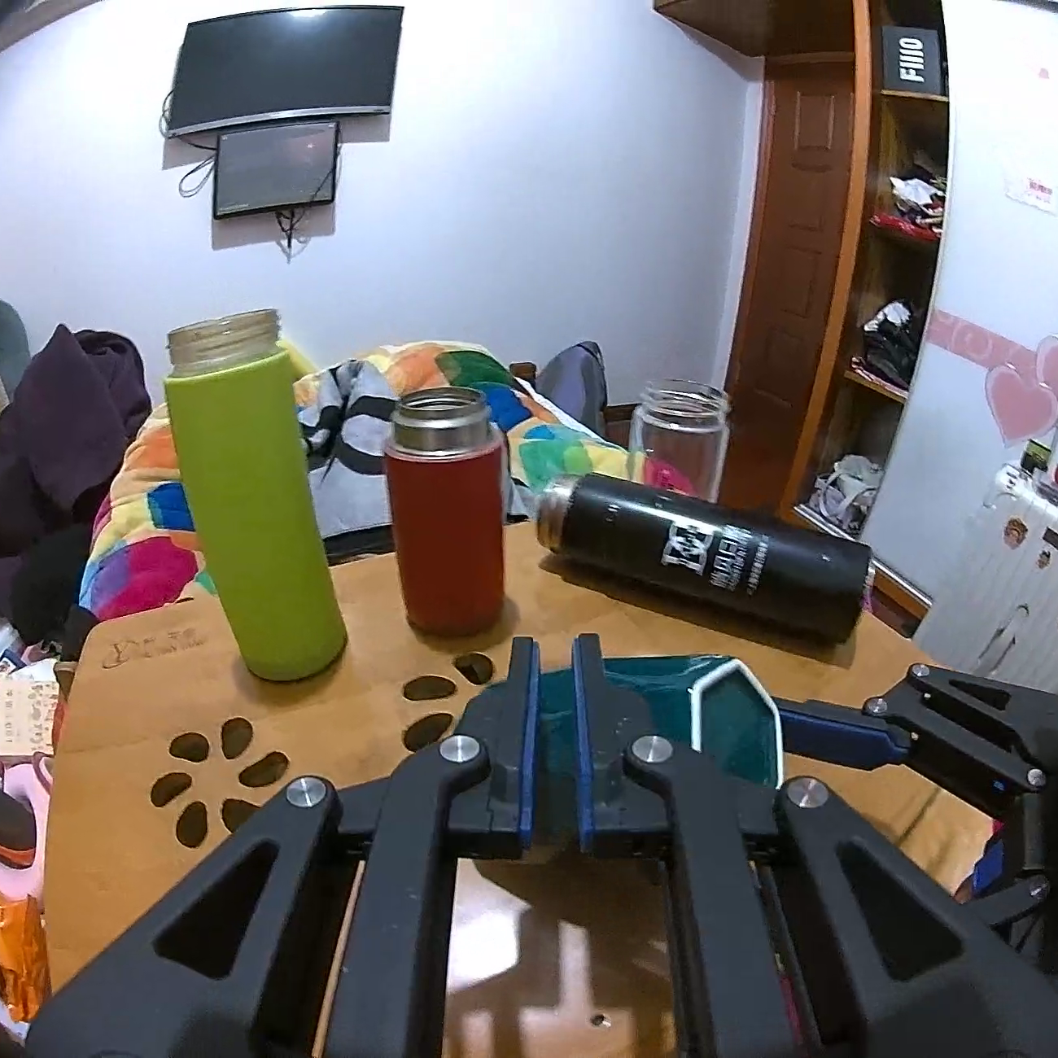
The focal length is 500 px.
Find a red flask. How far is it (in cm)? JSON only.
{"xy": [445, 509], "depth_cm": 23.2}
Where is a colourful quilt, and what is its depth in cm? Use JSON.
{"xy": [153, 520], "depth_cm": 48.2}
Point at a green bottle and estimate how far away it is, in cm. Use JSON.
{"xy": [251, 506], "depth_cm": 18.6}
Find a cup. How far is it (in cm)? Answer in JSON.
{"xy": [729, 721], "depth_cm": 11.7}
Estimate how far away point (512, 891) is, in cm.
14.7
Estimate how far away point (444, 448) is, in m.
0.22
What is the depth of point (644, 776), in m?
0.07
